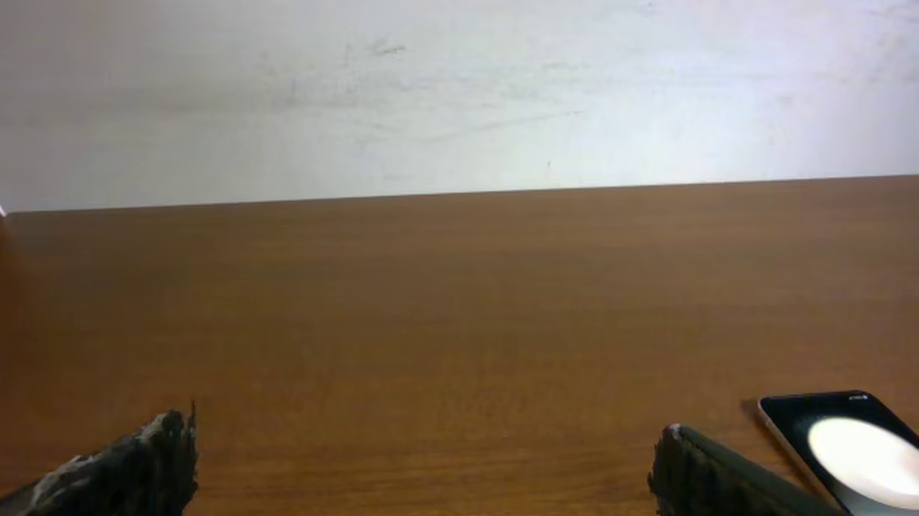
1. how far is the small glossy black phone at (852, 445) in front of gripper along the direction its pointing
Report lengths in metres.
0.135 metres forward.
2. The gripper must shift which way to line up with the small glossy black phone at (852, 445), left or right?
Right, that's it.
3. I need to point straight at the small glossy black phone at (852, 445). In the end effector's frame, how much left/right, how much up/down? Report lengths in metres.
Move the gripper 0.237 metres right and 0.135 metres down.
